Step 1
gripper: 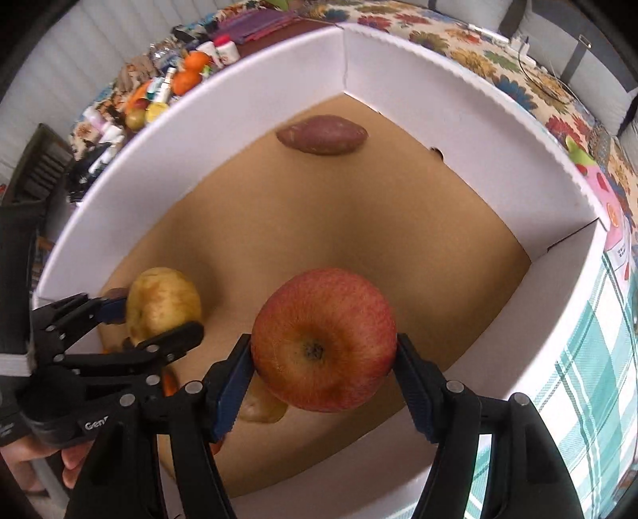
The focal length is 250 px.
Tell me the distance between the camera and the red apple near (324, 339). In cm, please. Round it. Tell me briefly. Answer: It's 9cm away.
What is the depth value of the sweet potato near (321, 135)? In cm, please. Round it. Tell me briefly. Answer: Around 20cm.
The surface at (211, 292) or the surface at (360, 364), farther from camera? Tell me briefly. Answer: I think the surface at (211, 292).
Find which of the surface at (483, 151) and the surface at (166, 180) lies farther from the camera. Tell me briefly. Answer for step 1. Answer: The surface at (166, 180) is farther.
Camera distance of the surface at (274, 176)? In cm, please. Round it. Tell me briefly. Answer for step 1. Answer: Depth: 22cm.
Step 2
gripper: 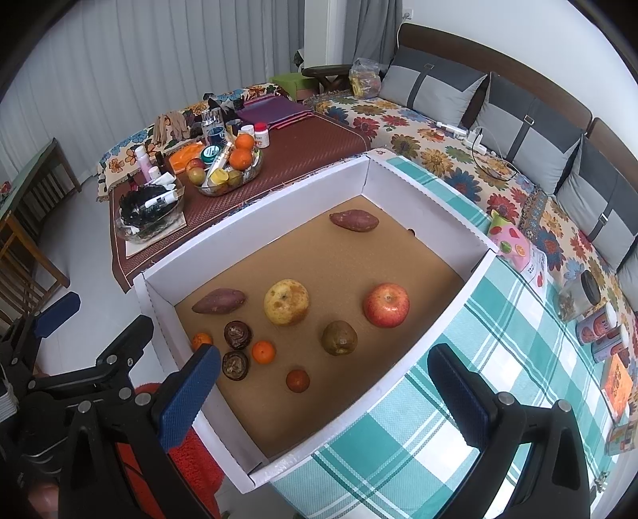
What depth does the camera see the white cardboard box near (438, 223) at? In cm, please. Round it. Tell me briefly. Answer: That's 40cm.
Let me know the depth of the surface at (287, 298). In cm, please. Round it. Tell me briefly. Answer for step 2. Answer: Around 33cm.
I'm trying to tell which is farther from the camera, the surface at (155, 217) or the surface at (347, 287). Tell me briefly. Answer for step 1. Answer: That would be the surface at (155, 217).
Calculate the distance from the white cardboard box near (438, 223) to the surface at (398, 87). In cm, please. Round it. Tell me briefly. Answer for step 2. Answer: About 120cm apart.
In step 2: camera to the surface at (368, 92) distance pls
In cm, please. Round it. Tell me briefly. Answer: Around 110cm.
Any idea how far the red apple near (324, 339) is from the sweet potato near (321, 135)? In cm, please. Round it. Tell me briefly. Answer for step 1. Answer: Approximately 19cm.
